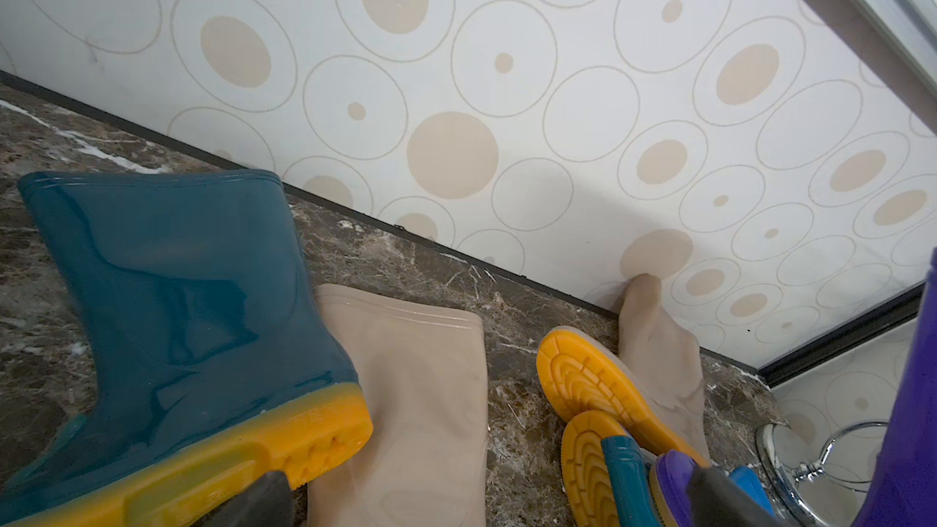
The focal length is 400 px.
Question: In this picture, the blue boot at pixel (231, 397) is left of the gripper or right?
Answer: left

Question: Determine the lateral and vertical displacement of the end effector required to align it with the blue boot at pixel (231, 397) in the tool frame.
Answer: left 14.6 centimetres and down 7.5 centimetres

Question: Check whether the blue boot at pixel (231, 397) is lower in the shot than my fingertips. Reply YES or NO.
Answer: NO

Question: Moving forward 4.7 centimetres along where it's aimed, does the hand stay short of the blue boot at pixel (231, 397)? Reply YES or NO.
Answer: YES

